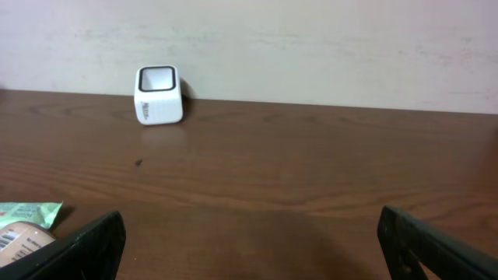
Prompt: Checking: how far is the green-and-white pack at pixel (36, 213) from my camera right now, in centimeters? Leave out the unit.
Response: 27.7

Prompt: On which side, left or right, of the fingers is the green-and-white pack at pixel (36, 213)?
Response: left

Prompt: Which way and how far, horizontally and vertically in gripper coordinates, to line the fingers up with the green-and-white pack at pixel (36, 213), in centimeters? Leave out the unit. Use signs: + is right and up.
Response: [-23.3, -11.9]

